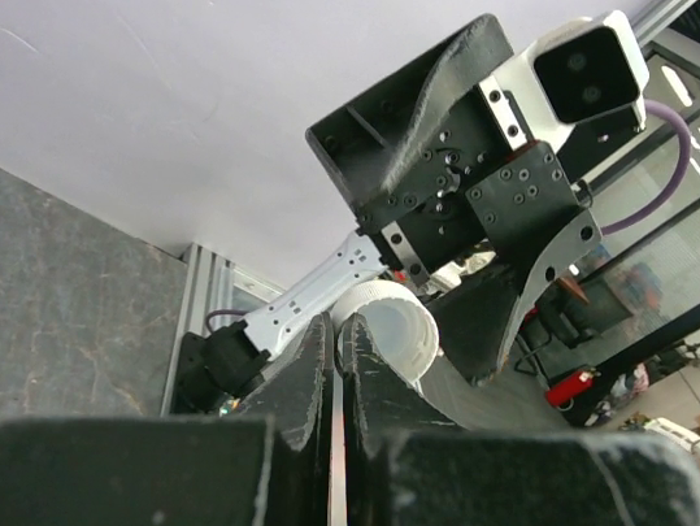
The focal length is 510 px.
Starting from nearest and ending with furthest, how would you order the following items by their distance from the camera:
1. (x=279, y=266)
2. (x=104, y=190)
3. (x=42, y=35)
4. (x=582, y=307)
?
(x=42, y=35)
(x=104, y=190)
(x=279, y=266)
(x=582, y=307)

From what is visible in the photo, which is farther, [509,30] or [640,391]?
[640,391]

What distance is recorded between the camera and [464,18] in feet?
2.374

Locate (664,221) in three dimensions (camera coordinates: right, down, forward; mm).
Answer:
(2295, -304, 3699)

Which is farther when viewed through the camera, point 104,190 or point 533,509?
point 104,190

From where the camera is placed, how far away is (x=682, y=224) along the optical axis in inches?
143.40

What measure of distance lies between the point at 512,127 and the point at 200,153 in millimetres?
633

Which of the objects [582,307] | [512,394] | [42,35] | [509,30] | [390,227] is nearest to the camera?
[390,227]

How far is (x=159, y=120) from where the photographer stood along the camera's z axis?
2.460 ft

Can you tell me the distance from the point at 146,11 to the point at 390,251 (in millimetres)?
578

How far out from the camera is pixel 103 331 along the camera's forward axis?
26.47 inches

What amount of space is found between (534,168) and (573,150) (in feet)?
0.160

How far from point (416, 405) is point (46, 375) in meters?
0.627

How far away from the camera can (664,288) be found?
3.562m

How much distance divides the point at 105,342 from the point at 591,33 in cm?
64.7

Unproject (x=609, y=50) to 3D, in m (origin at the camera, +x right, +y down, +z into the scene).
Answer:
(0.124, -0.102, 0.240)

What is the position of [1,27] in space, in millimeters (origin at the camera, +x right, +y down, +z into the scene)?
(-451, -304, 639)

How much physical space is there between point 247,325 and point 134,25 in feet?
1.396

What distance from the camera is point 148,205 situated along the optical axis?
0.842 meters

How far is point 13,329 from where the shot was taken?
1.929ft

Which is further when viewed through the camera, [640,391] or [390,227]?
[640,391]

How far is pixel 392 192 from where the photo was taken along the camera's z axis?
0.247 metres

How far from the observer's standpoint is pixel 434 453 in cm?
3.5
